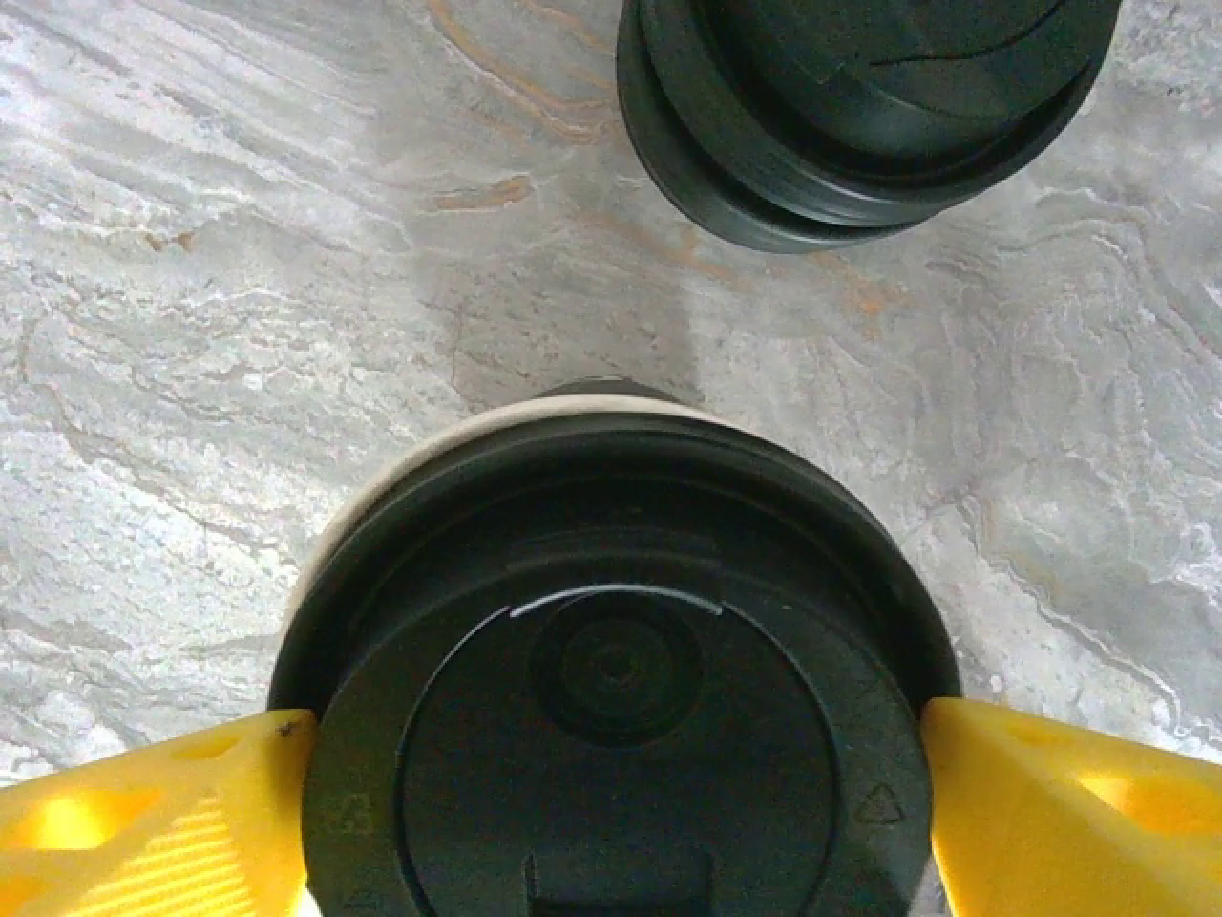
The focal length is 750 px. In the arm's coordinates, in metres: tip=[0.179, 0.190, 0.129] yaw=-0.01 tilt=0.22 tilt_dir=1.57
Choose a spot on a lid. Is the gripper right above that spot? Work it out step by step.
Lid: at (611, 726)
Spot straight below the gripper: (622, 741)
Gap right in the picture: about -0.001 m
Gap up in the picture: about 0.008 m
Picture right, in the arm's axes = (cos(yaw), sin(yaw)) = (cos(-0.01), sin(-0.01)) = (1.000, -0.010)
Picture up, in the arm's axes = (-sin(yaw), cos(yaw)) = (0.010, 1.000)
Move = gap right * picture right + gap up * picture up = -0.001 * (1.000, -0.010) + 0.008 * (0.010, 1.000) = (-0.001, 0.008) m
Goal = tip + move = (0.179, 0.190) + (-0.001, 0.008) = (0.178, 0.198) m
Distance to move = sqrt((-0.001)^2 + 0.008^2) = 0.008 m
Lined up (within 0.02 m)? 0.008 < 0.02, so yes
